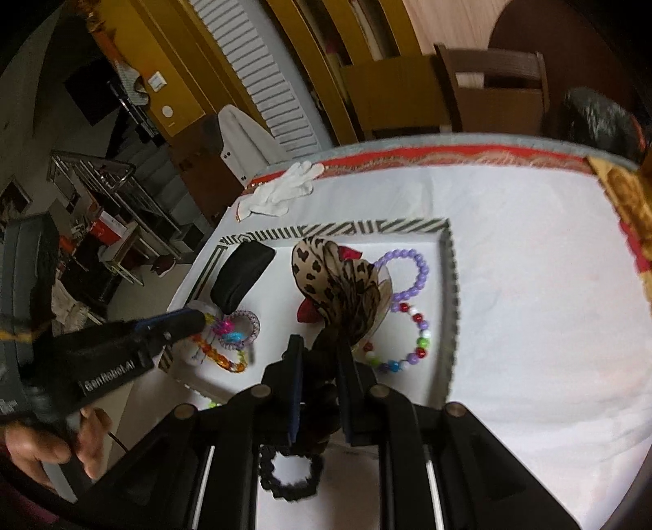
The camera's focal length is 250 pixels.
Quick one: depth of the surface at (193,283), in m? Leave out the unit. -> 0.409
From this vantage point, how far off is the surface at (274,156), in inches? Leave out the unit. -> 35.4
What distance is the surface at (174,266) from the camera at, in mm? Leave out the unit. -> 2109
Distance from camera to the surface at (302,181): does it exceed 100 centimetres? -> no
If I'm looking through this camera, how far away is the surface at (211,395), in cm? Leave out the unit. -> 25.0
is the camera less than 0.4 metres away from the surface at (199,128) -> no
